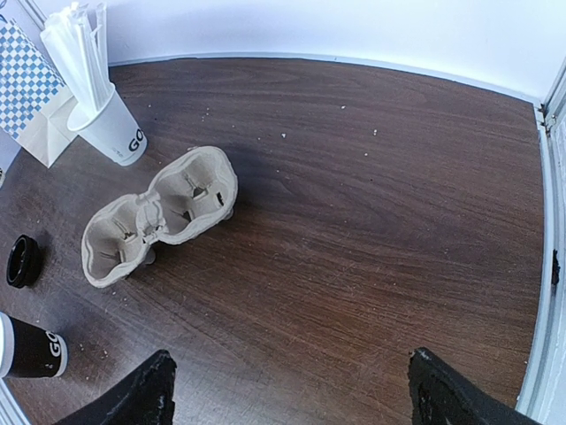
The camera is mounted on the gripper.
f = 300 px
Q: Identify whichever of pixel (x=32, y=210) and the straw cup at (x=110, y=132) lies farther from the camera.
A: pixel (x=32, y=210)
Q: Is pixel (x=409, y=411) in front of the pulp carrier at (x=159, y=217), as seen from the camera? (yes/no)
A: yes
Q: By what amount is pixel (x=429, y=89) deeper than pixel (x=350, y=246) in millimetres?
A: 71mm
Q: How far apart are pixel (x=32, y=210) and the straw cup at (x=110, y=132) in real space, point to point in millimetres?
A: 301mm
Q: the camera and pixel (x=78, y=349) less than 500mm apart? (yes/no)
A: yes
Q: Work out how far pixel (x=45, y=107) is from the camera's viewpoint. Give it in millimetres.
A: 426mm
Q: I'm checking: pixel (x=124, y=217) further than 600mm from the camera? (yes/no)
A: no
